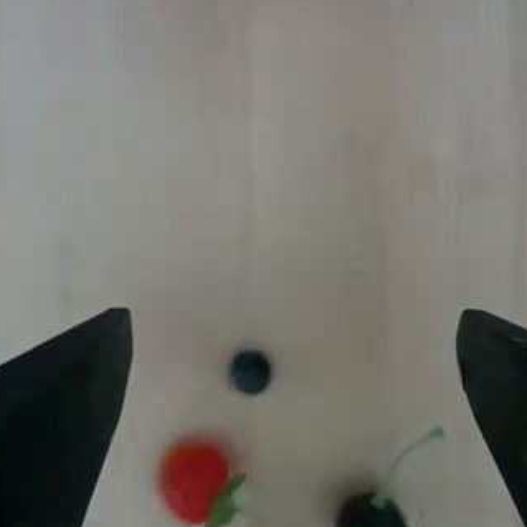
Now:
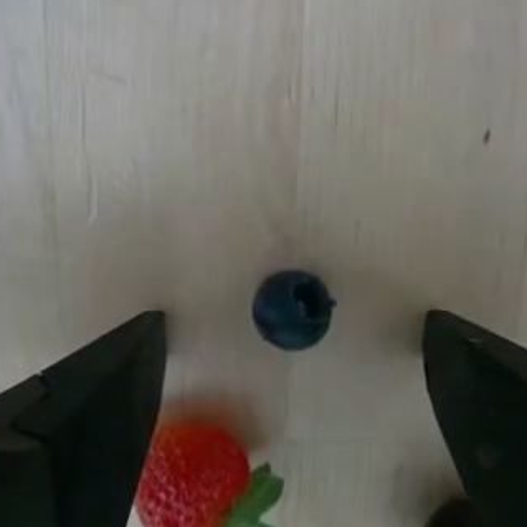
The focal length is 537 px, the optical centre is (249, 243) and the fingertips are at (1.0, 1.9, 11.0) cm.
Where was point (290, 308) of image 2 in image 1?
[248, 369]
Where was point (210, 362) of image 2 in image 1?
[202, 409]
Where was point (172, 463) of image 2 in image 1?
[177, 470]
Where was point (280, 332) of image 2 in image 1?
[243, 384]
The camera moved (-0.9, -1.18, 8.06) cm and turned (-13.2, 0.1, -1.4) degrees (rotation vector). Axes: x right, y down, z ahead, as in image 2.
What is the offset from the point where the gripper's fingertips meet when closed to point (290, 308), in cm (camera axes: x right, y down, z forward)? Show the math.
In image 1: (248, 369)
Lens distortion: small
Without the rotation = (248, 369) rotated by (13.2, -0.1, 1.4) degrees = (246, 243)
Parallax in y = 243 - 308 = -65 px
Pixels from centre = 243 - 243 = 0 px
Depth = (focal length * move down - pixels from centre * move ahead) / parallax = (537 * (-1.18) - 0 * 8.06) / (-65) = (-633.66 - 0) / (-65) = -633.66 / (-65) = 9.7 cm
Right of the camera = (x - centre x) * depth / focal length = (290 - 249) * 9.7 / 537 = 0.7 cm
Down from the camera = (y - centre y) * depth / focal length = (308 - 243) * 9.7 / 537 = 1.2 cm
From the fingertips = (right, down, depth) - fingertips = (0.7, 1.2, 9.7) - (1.0, 1.9, 11.0) = (-0.3, -0.7, -1.3) cm
Would the fingertips close on that exact spot? maybe
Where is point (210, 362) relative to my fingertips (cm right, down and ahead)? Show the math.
In image 1: (202, 409)
Lens distortion: small
Without the rotation = (202, 409) rotated by (13.2, -0.1, 1.4) degrees = (201, 279)
Parallax in y = 279 - 362 = -83 px
Pixels from centre = 279 - 243 = 36 px
Depth = (focal length * move down - pixels from centre * move ahead) / parallax = (537 * (-1.18) - 36 * 8.06) / (-83) = (-633.66 - 290.16) / (-83) = -923.82 / (-83) = 11.1 cm
Right of the camera = (x - centre x) * depth / focal length = (210 - 249) * 11.1 / 537 = -0.8 cm
Down from the camera = (y - centre y) * depth / focal length = (362 - 243) * 11.1 / 537 = 2.5 cm
From the fingertips = (right, down, depth) - fingertips = (-0.8, 2.5, 11.1) - (1.0, 1.9, 11.0) = (-1.8, 0.6, 0.1) cm
Would the fingertips close on that exact spot? yes
